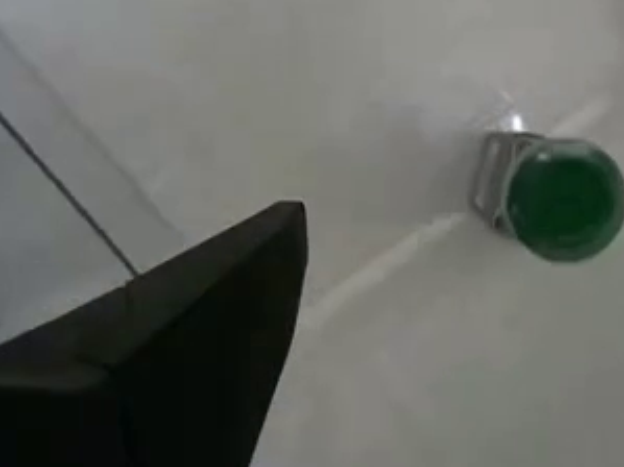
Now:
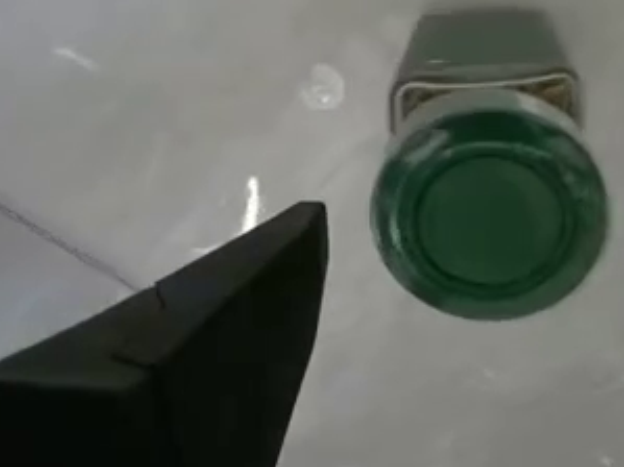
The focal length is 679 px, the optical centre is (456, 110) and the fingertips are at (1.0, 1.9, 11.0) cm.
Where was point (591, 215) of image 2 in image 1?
[619, 195]
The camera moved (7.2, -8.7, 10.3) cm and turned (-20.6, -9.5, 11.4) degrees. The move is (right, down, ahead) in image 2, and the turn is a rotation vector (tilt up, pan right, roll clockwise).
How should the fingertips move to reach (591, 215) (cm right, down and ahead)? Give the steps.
Match in image 1: (619, 195)
Lens distortion: small
Without the rotation = (619, 195) rotated by (20.6, 9.5, -11.4) degrees = (741, -104)
Shift in y = -104 − 215 = -319 px
Pixels from centre = -104 − 110 = -214 px
Depth = (focal length × move down − pixels from centre × move ahead) ÷ shift = (679 × (-8.7) − (-214) × 10.3) ÷ (-319) = (-5907.3 − (-2204.2)) ÷ (-319) = -3703.1 ÷ (-319) = 11.6 cm
Right of the camera = (x − centre x) × depth ÷ focal length = (591 − 456) × 11.6 ÷ 679 = 2.3 cm
Down from the camera = (y − centre y) × depth ÷ focal length = (215 − 110) × 11.6 ÷ 679 = 1.8 cm
Offset = (right, down, depth) − fingertips = (2.3, 1.8, 11.6) − (1.0, 1.9, 11.0) = (1.3, -0.1, 0.6) cm
Between the fingers? maybe
